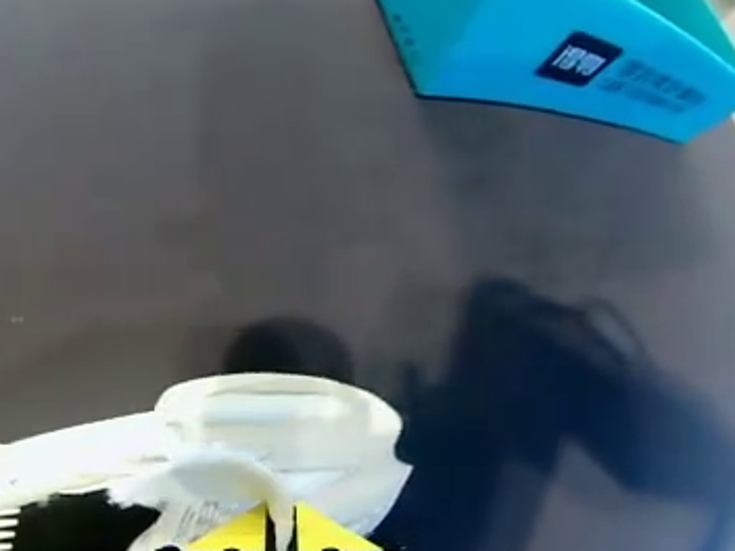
Question: From this vantage point, how far off is the shoe at (69, 499)?
(1) 7.0cm
(2) 14.7cm
Answer: 2

Question: Can you tell if the spot at pixel (270, 92) is closer to the camera than the spot at pixel (109, 224)?
(1) No
(2) Yes
Answer: 1

Question: Compare the depth of the spot at pixel (358, 151) and the spot at pixel (502, 109); which is closer to the camera?
(1) the spot at pixel (502, 109)
(2) the spot at pixel (358, 151)
Answer: 2

